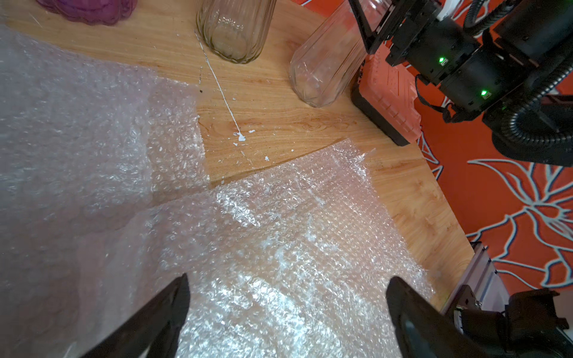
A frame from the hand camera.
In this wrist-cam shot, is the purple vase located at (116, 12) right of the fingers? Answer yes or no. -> No
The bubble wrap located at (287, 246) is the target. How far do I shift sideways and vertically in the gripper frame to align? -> Left 0.2 centimeters, down 9.6 centimeters
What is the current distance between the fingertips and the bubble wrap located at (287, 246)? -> 15.2 centimeters
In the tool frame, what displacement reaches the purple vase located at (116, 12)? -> Left 19.2 centimeters, up 13.6 centimeters, forward 21.1 centimeters
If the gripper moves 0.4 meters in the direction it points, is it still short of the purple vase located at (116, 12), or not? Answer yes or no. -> No
